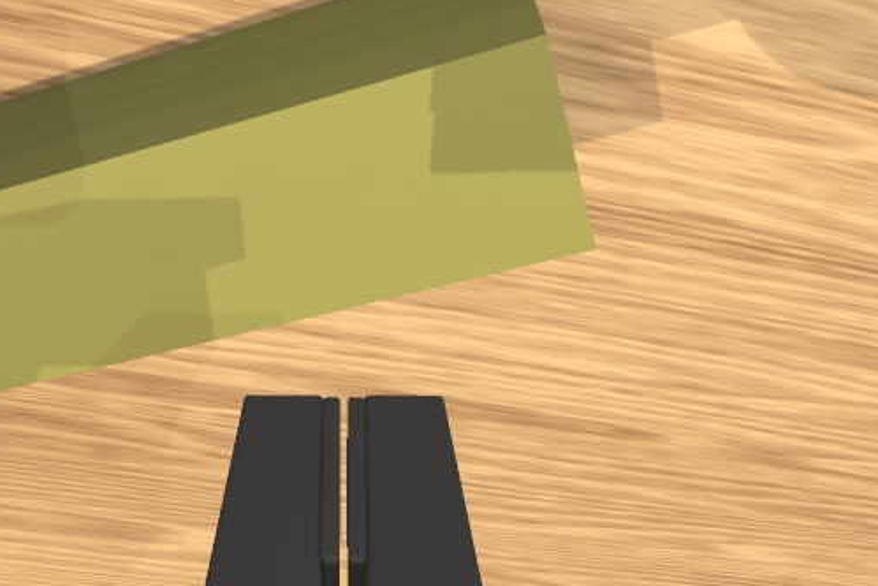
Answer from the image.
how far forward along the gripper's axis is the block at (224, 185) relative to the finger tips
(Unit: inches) 1.4
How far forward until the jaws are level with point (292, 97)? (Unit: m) 0.039
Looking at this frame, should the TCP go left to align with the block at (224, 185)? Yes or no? Yes
